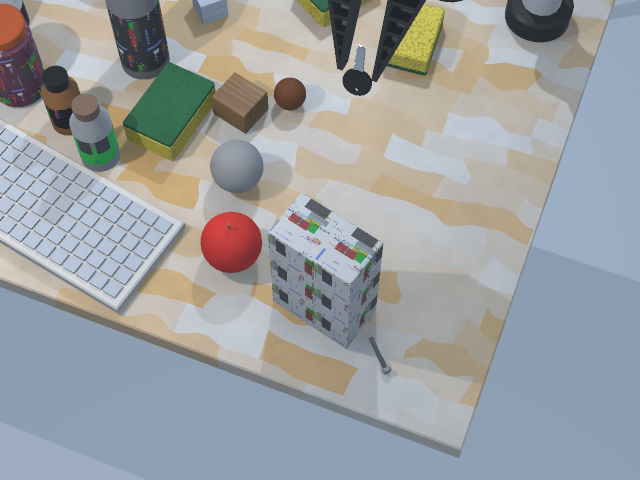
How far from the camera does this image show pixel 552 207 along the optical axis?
2065 millimetres

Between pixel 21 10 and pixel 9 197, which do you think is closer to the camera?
pixel 9 197

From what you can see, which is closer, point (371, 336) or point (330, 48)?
point (371, 336)

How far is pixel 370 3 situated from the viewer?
1.453m

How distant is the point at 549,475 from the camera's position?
182.6cm

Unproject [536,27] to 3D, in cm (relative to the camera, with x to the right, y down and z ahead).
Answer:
(27.1, -26.6, 139.5)

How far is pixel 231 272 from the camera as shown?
124.2 centimetres

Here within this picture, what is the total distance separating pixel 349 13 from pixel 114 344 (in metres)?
1.170

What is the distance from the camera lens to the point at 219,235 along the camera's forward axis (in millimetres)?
1219

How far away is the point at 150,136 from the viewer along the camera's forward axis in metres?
1.310

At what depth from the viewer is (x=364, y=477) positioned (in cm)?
182.4

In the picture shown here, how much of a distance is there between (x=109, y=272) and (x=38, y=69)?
27.9 centimetres

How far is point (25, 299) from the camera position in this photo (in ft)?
6.476

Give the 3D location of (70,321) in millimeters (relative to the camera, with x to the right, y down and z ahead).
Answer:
(-438, 143, 1954)

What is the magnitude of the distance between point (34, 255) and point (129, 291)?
4.72 inches

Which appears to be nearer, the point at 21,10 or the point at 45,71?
the point at 45,71

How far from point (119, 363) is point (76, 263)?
2.274ft
